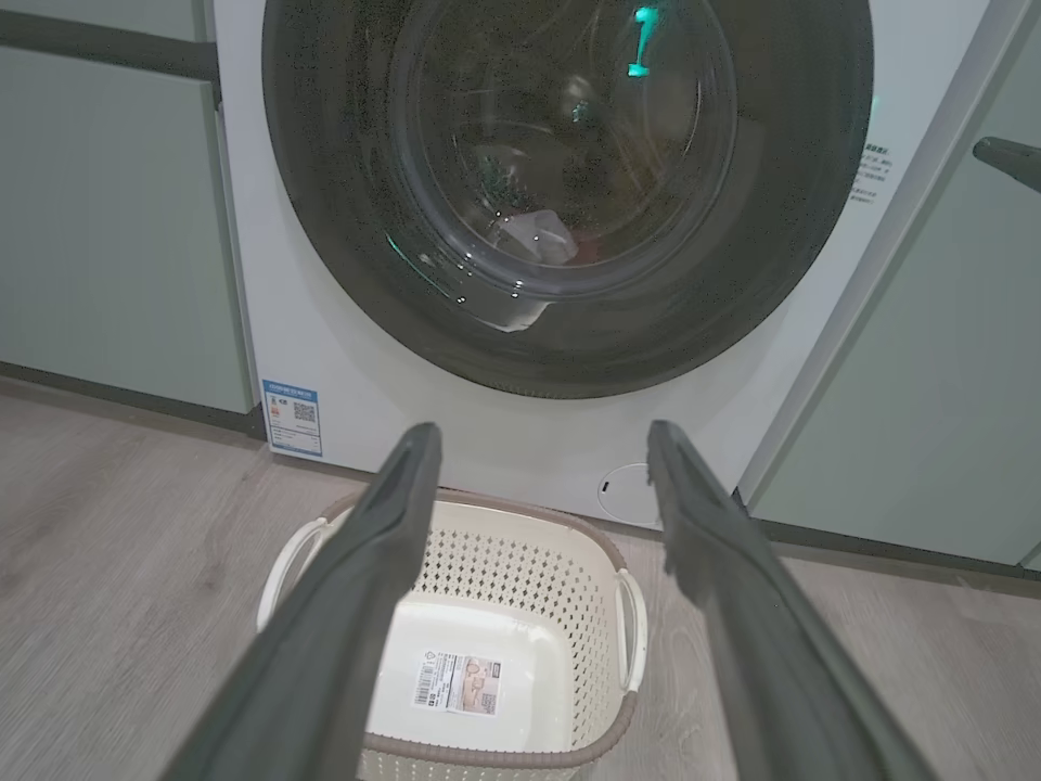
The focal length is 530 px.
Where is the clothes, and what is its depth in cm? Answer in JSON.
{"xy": [539, 234], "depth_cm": 54.1}
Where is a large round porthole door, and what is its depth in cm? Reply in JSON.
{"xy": [563, 183], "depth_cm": 50.9}
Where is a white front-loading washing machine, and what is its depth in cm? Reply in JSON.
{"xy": [347, 392], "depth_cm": 63.5}
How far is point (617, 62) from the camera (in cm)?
43.9
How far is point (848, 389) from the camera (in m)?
0.581
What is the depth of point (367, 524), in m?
0.080
